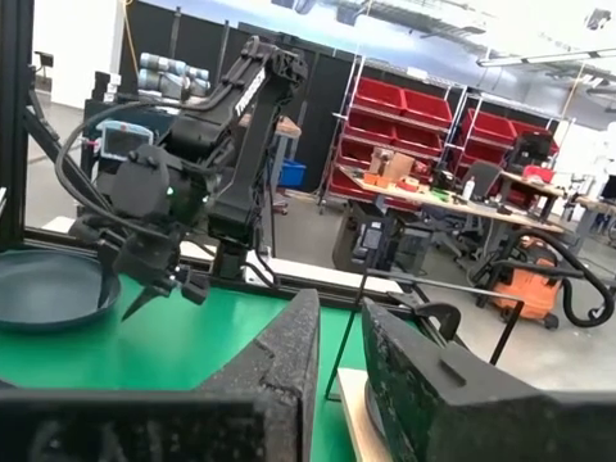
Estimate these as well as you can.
**Need depth of the spot at pixel (203, 372) from the camera.**
Roughly 0.495 meters

**How far is the spot at pixel (272, 327) located from the spot at pixel (203, 372)?**
Roughly 0.457 meters

**what's the gap in depth from the spot at pixel (272, 327) to the spot at pixel (567, 379)**
Roughly 2.389 meters

**Of the two, the spot at pixel (78, 94) and the spot at pixel (102, 137), which is closest to the camera?**
The spot at pixel (102, 137)

**What's the range from the camera to the spot at pixel (266, 343)?**
Roughly 0.074 meters

